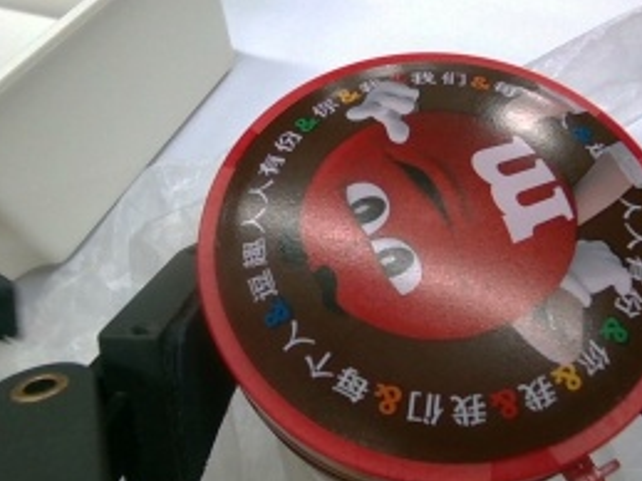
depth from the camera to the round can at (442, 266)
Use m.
around 0.07 m

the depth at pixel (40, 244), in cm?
around 23 cm

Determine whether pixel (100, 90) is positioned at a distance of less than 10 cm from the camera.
no

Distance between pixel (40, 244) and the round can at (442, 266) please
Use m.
around 0.20 m

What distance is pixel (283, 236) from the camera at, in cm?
around 7 cm

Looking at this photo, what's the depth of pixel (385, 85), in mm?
around 85 mm

